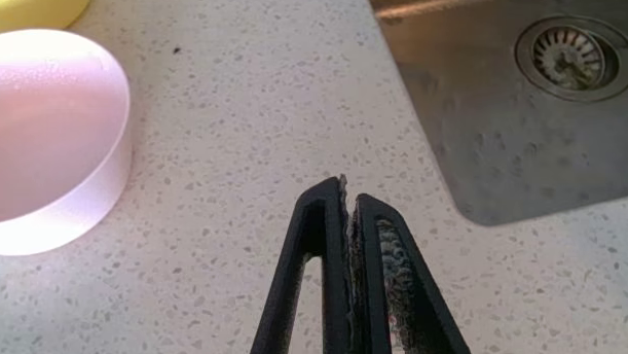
How far into the scene is the spot at x=84, y=311, counting from the camera? Give it in meters. Reply in plain English.
=> In this image, the depth of the spot at x=84, y=311 is roughly 0.308 m.
Find out if the spot at x=613, y=261 is farther than 0.1 m from the camera
Reply YES or NO.
=> YES.
Could you estimate how far the spot at x=618, y=58 is from the camera? Give it in meters. Reply in plain English.
=> The depth of the spot at x=618, y=58 is 0.668 m.
